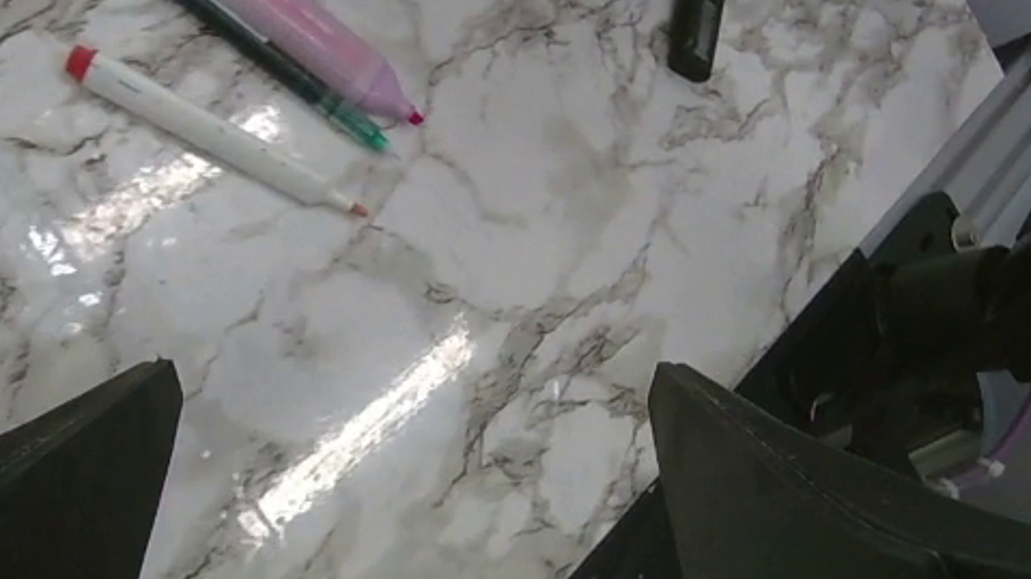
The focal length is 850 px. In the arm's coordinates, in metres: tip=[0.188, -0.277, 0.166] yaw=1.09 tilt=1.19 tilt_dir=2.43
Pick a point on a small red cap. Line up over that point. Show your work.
Small red cap: at (82, 54)
Spot straight below the gripper: (200, 438)
Offset right in the image ≈ -0.049 m
Offset up in the image ≈ 0.119 m
Image right, in the arm's axes = (cos(yaw), sin(yaw)) = (cos(1.09), sin(1.09)) = (0.462, 0.887)
Image up, in the arm's axes = (-sin(yaw), cos(yaw)) = (-0.887, 0.462)
Move = offset right × image right + offset up × image up = -0.049 × (0.462, 0.887) + 0.119 × (-0.887, 0.462) = (-0.128, 0.012) m
New position = tip + move = (0.188, -0.277) + (-0.128, 0.012) = (0.060, -0.265) m
Length of the move = √((-0.128)² + 0.012²) = 0.129 m
Lined up already (within 0.02 m)? 0.129 ≥ 0.02, so no
